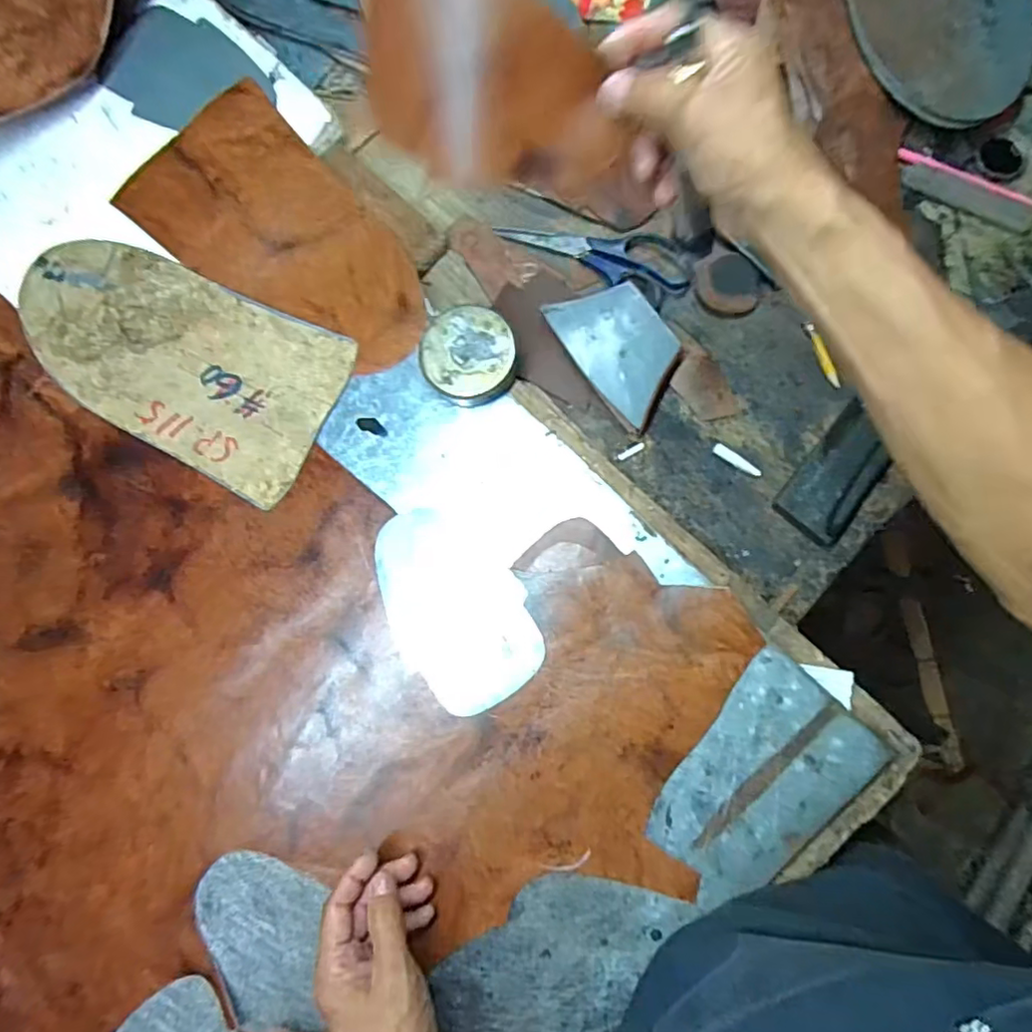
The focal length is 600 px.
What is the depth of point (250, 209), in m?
0.507
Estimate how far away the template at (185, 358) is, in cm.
50.8
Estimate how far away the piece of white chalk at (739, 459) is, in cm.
49.5
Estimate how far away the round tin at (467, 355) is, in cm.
49.1
